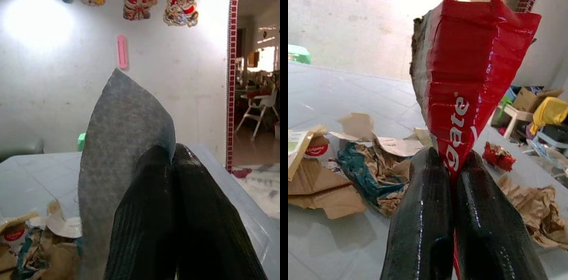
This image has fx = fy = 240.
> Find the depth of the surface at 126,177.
100mm, roughly.
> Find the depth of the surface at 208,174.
72mm, roughly.
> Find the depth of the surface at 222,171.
651mm, roughly.
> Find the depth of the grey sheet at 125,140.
102mm, roughly.
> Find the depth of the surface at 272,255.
342mm, roughly.
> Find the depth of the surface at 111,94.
108mm, roughly.
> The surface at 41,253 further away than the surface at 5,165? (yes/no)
No.
